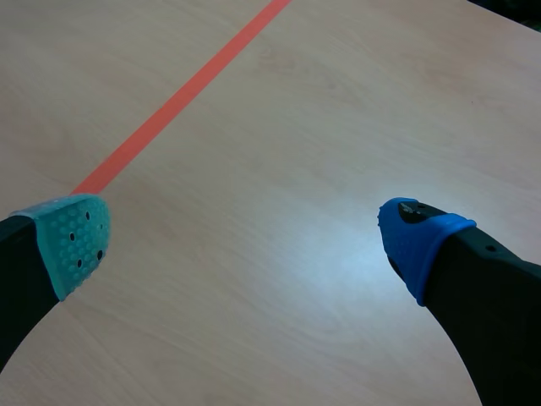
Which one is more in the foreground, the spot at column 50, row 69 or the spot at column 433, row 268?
The spot at column 433, row 268, I think.
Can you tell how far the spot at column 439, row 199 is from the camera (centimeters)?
Close to 34.7 centimetres.
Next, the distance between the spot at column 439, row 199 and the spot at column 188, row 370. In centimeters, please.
About 29.0 centimetres, straight-line.
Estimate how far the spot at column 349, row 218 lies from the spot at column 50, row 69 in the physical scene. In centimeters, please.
35.6 centimetres
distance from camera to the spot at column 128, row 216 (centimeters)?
29.7 centimetres, roughly.
